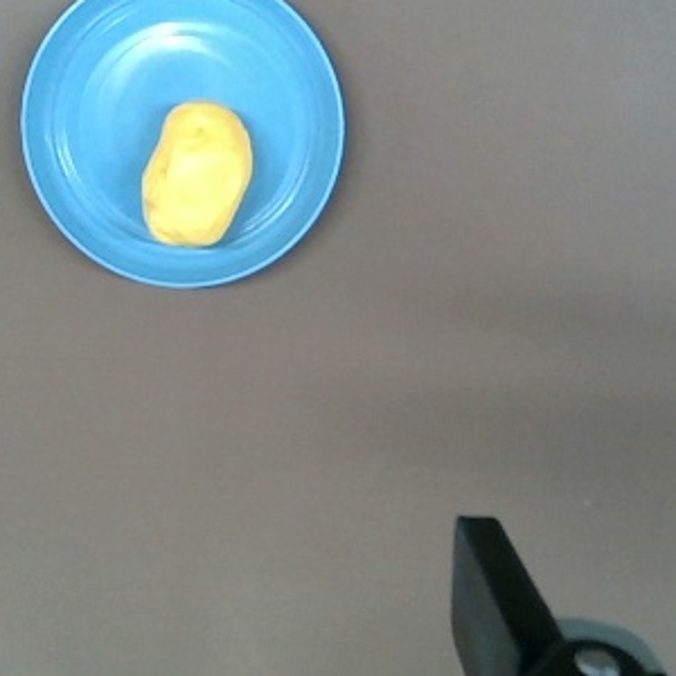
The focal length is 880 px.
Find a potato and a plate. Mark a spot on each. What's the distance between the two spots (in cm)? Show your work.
Potato: at (199, 167), depth ~ 51.0 cm
Plate: at (163, 37), depth ~ 53.6 cm
Gap across the image ~ 8.5 cm
Depth gap = 53.6 - 51.0 = 2.6 cm
Straight-line distance = sqrt(gap across the image**2 + depth gap**2) = sqrt(8.5**2 + 2.6**2) = 8.9 cm
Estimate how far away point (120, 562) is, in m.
0.605
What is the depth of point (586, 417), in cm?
57.9
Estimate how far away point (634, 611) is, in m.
0.601
